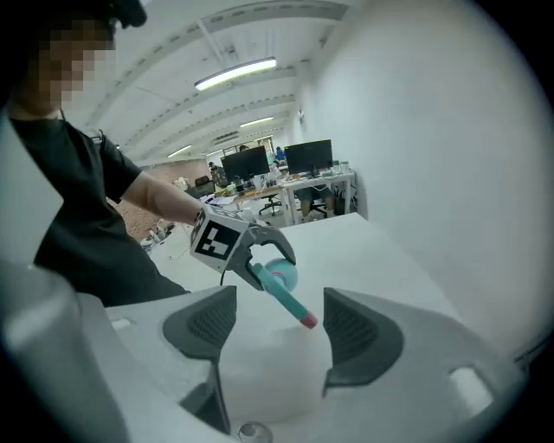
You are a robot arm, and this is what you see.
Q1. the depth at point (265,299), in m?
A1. Estimated at 0.353 m.

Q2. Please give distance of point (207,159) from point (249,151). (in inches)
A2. Around 187.4 in, point to point.

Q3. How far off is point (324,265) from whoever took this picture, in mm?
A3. 419 mm, roughly.

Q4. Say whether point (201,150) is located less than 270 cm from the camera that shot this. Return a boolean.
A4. false

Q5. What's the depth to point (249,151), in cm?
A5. 151.7 cm from the camera.

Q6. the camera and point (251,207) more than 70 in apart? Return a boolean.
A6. true

